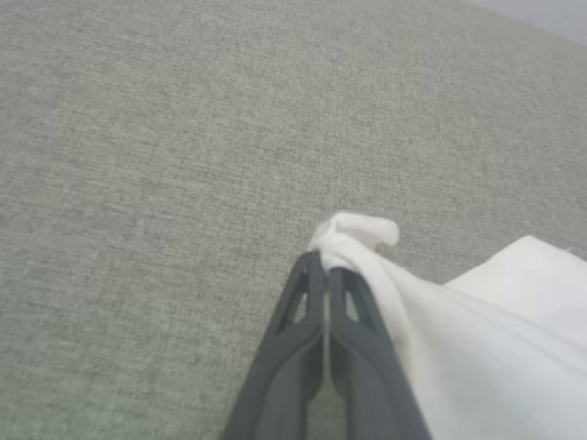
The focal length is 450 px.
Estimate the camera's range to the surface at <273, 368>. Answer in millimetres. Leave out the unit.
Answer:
73
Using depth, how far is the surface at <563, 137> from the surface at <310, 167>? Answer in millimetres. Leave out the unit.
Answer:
148
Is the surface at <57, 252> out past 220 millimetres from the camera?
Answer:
Nope.
